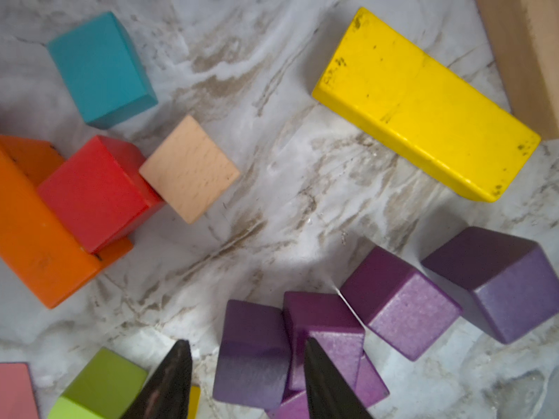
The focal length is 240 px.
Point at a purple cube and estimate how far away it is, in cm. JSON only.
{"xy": [397, 301], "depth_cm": 9.4}
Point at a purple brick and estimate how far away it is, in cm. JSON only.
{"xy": [255, 354], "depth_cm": 9.5}
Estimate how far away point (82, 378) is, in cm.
11.0
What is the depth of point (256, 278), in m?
0.119
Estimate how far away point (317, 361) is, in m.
0.080
